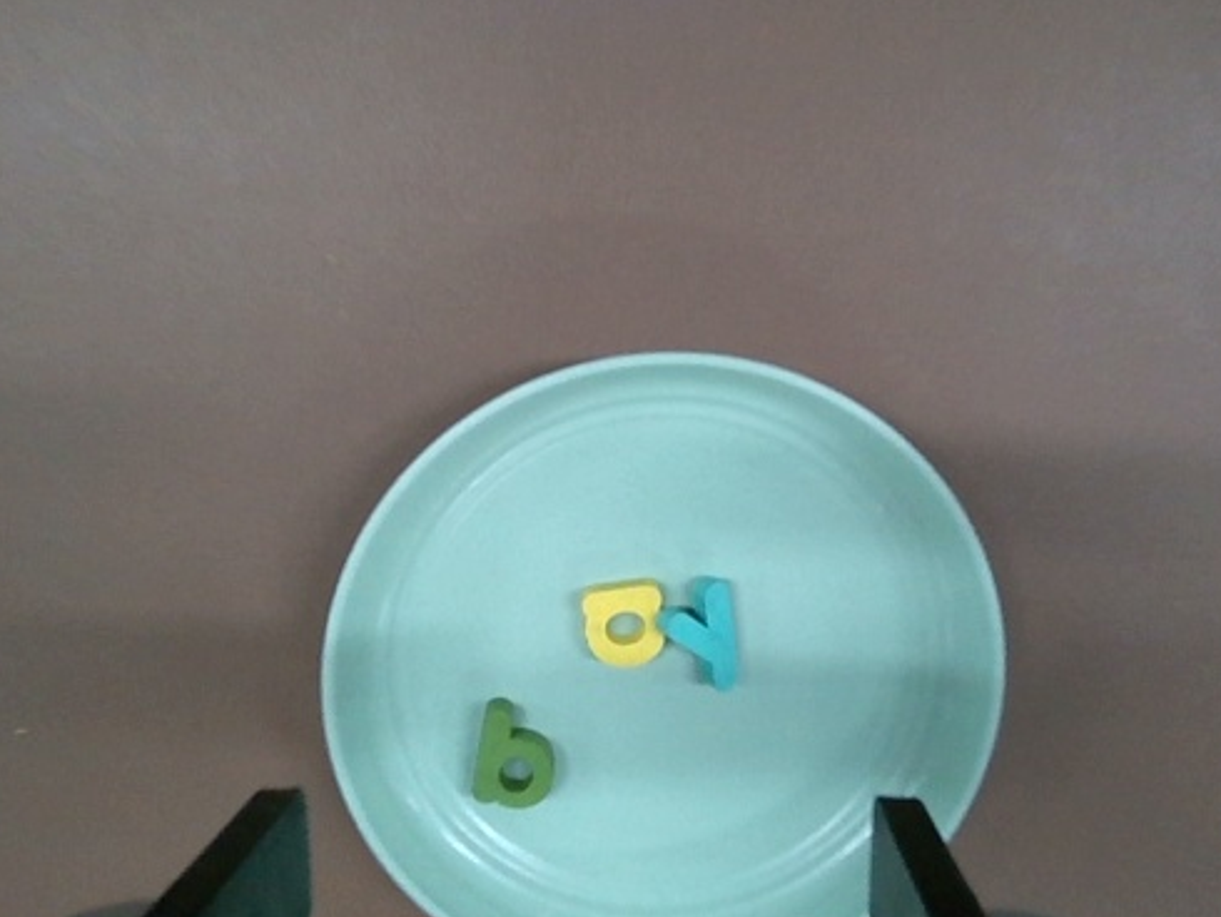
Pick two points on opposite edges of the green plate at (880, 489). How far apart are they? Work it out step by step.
Physical span ≈ 19.6 cm
Edge pixels: (430, 912), (891, 429)
Span in pixels = sqrt((891 - 430)^2 + (912 - 429)^2) = 668 px
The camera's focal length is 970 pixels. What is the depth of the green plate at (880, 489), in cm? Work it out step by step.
Depth = focal length * physical span / span in pixels = 970 * 19.6 / 668 = 28.5 cm
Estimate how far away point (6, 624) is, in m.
0.29
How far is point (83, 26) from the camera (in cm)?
26.0
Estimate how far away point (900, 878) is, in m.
0.13
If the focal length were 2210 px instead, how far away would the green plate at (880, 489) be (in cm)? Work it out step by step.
Depth = focal length * physical span / span in pixels = 2210 * 19.6 / 668 = 64.8 cm
